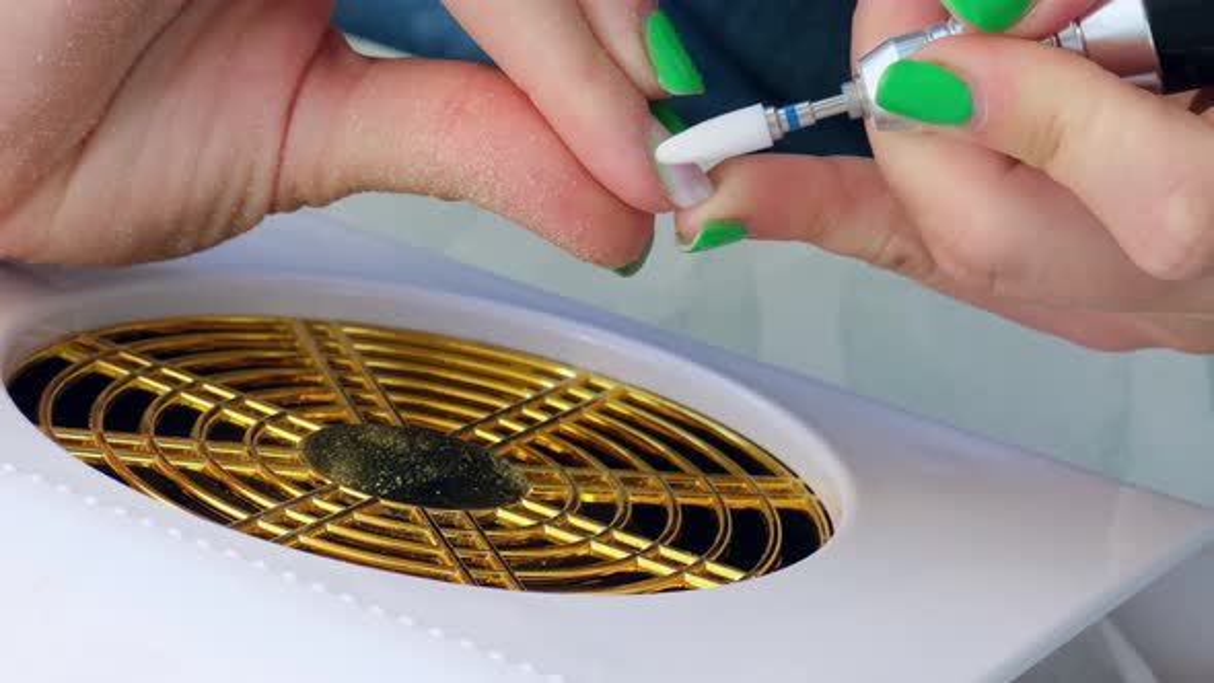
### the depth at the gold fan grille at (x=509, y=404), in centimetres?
37.9 centimetres.

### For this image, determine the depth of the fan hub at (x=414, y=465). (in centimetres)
35.0 centimetres.

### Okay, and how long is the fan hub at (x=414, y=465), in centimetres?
3.0 centimetres.

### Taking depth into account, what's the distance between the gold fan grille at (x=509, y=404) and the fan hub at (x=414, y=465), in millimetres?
32 millimetres.

